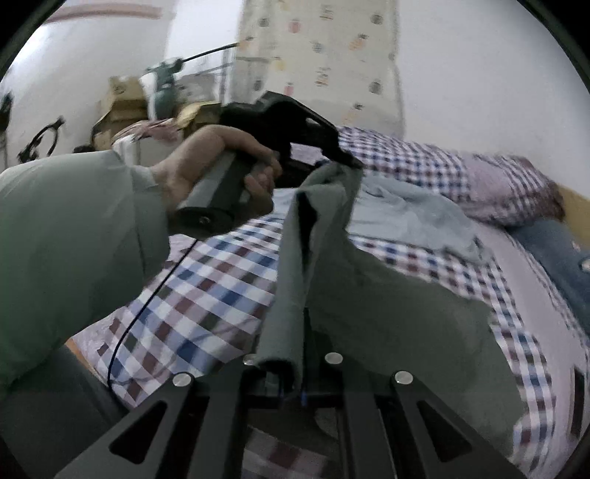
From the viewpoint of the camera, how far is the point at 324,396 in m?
0.062

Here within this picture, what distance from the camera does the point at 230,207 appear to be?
141 mm

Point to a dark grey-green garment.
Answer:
(387, 306)

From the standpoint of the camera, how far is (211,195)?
0.137 m

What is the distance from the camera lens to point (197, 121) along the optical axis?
1219 mm

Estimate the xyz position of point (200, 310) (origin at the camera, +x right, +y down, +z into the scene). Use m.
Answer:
(-0.119, 0.072, 0.276)

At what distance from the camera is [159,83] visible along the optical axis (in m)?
1.020

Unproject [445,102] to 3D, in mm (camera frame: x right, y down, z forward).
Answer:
(899, -897, 863)

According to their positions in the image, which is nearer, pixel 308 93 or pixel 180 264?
pixel 180 264

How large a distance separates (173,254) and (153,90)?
1.498 m

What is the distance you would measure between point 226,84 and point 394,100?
117.5cm

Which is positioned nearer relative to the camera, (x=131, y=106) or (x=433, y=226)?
(x=433, y=226)

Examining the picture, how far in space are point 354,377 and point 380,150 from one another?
3.202ft

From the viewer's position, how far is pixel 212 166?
15.3 centimetres

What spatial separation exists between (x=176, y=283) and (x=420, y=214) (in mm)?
659

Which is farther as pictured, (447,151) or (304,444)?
(447,151)

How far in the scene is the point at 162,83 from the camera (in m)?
1.029

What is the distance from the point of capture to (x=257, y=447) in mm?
156
